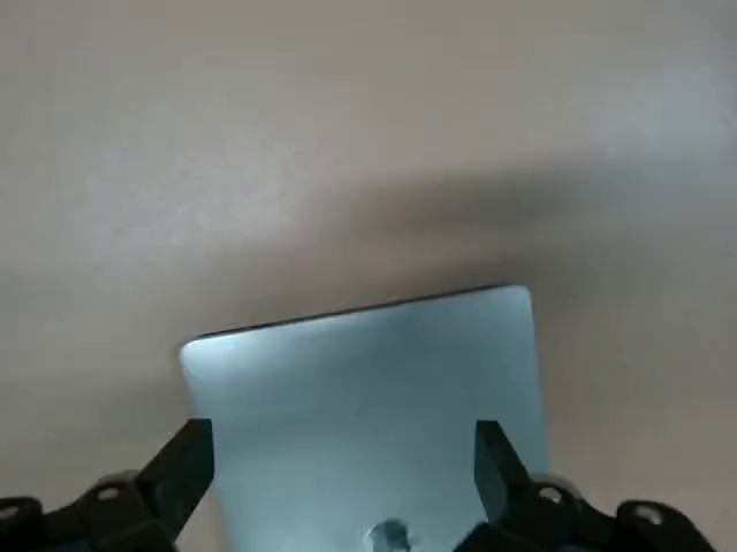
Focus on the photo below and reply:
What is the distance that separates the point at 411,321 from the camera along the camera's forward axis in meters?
0.27

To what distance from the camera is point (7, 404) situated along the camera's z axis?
277 millimetres

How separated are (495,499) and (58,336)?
27.5 centimetres

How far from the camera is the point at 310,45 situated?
25.4 cm

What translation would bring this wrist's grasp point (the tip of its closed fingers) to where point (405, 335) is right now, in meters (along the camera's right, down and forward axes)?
(0.030, -0.018, 0.120)

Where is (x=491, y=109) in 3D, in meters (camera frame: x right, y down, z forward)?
(0.072, -0.103, 0.266)

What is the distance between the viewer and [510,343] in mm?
280

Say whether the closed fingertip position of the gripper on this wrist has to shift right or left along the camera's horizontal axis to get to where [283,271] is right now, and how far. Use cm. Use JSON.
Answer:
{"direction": "left", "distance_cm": 4.5}

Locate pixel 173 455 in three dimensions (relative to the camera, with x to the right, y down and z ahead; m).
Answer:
(-0.051, 0.045, 0.116)

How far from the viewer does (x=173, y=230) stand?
0.27 m

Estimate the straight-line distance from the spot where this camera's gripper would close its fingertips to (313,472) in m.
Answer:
0.16

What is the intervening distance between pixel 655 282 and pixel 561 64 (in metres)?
0.15

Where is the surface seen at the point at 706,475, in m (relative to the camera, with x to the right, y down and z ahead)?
(0.236, 0.136, 0.311)

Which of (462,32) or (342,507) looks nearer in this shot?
(462,32)

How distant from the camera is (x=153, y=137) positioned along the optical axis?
258 mm

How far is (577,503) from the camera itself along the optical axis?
0.307 ft

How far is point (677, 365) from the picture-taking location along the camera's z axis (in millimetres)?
296

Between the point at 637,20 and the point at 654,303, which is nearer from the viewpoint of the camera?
the point at 637,20

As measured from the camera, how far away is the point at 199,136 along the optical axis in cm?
26.1

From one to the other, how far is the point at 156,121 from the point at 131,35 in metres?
0.05

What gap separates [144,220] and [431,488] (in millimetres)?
251

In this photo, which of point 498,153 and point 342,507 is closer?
point 498,153

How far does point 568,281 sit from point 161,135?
10.36 inches

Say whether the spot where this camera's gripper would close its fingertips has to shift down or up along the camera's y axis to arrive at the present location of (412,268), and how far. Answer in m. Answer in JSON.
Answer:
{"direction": "up", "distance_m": 0.059}

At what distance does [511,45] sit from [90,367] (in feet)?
1.05
